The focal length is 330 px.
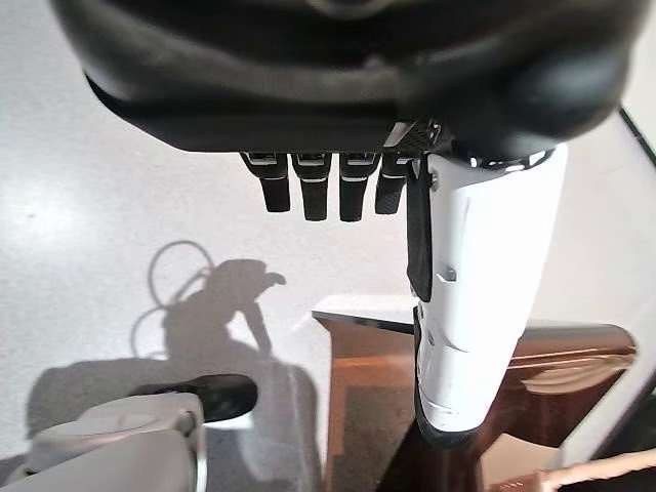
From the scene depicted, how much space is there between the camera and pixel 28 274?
0.49 metres

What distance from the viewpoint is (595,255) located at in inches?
38.06

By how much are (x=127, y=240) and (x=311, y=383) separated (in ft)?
1.27

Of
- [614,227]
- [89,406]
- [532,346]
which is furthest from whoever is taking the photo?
[614,227]

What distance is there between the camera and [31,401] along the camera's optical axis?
447mm

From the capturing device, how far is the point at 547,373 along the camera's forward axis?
0.35 meters

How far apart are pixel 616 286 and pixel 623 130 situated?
67.1 centimetres

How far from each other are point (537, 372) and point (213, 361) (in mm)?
450

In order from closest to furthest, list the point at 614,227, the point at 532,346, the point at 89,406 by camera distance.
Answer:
the point at 532,346, the point at 89,406, the point at 614,227

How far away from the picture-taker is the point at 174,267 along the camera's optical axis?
55.6 cm

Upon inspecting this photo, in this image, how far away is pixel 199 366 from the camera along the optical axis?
525mm

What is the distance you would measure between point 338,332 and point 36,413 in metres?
0.45

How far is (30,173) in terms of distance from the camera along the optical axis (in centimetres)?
52.6

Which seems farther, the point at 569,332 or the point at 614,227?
the point at 614,227

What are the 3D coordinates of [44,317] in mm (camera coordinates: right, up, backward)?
(-419, -109, -477)

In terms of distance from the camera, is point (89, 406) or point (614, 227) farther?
point (614, 227)

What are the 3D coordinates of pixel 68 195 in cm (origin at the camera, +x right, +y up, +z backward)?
(-43.2, 7.5, -53.5)

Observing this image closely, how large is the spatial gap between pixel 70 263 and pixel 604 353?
2.361 ft

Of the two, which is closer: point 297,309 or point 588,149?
point 297,309

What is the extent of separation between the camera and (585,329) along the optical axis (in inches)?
15.05

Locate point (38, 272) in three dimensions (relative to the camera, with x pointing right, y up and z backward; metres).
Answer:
(-0.440, -0.045, -0.490)

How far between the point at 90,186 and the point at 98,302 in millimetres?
196

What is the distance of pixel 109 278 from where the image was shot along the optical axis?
518 mm
